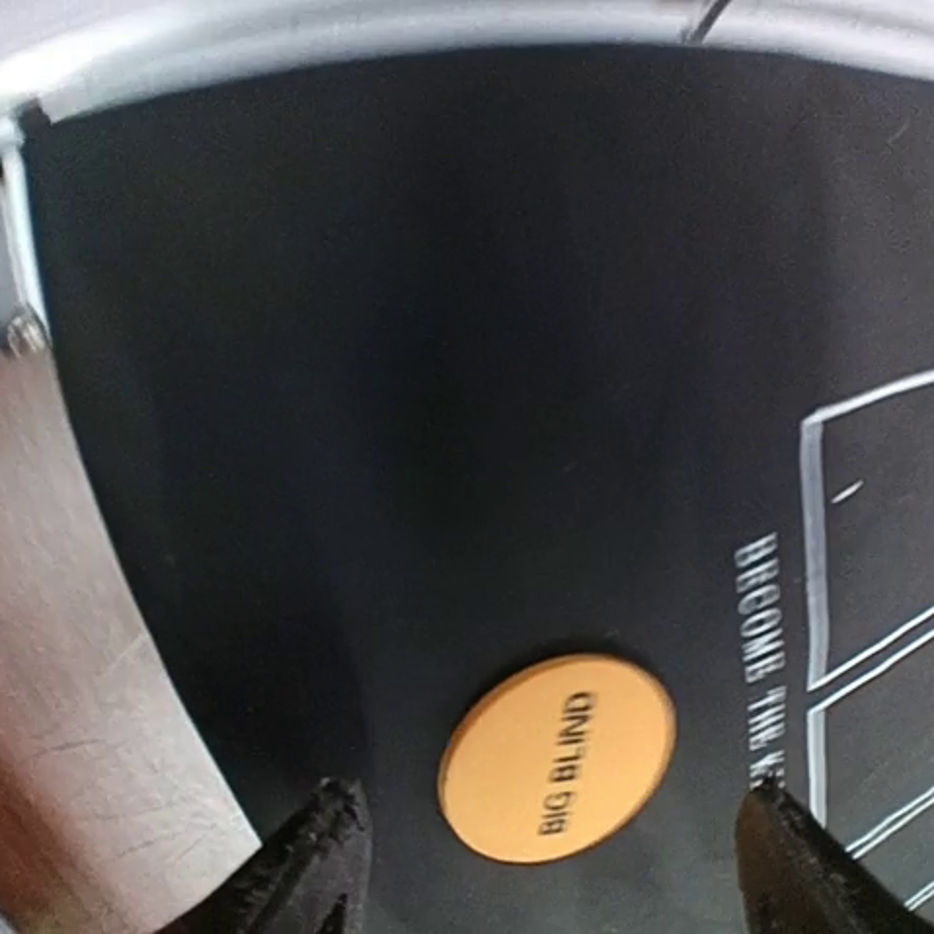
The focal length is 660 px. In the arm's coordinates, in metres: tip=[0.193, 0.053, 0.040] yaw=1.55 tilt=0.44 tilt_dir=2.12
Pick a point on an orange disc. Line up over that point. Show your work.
Orange disc: pixel (556, 755)
Spot straight below the gripper: (509, 745)
Offset right in the picture ≈ 0.010 m
Offset up in the picture ≈ -0.005 m
Picture right, in the arm's axes = (cos(yaw), sin(yaw)) = (cos(1.55), sin(1.55)) = (0.021, 1.000)
Picture up, in the arm's axes = (-sin(yaw), cos(yaw)) = (-1.000, 0.021)
Move = offset right × picture right + offset up × picture up = 0.010 × (0.021, 1.000) + (-0.005) × (-1.000, 0.021) = (0.005, 0.010) m
Goal = tip + move = (0.193, 0.053) + (0.005, 0.010) = (0.198, 0.063) m
Length of the move = √(0.005² + 0.010²) = 0.011 m
Lined up before moving (within 0.02 m)? 0.011 < 0.02, so yes
